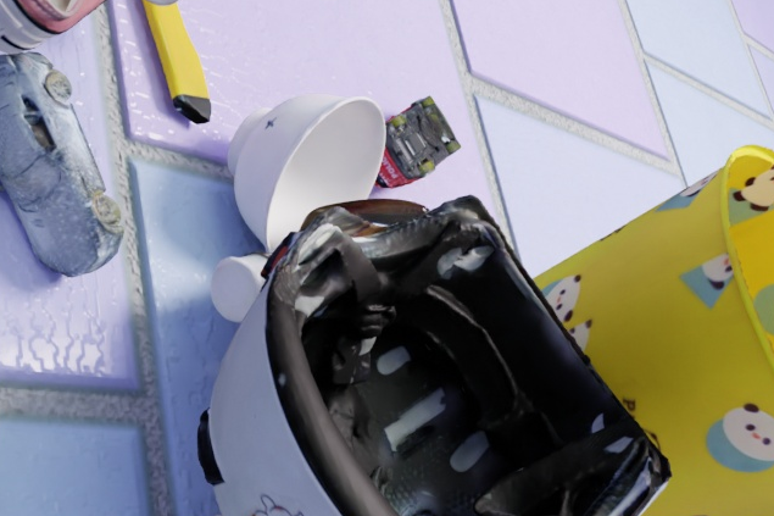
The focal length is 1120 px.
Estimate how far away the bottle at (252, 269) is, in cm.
68.3
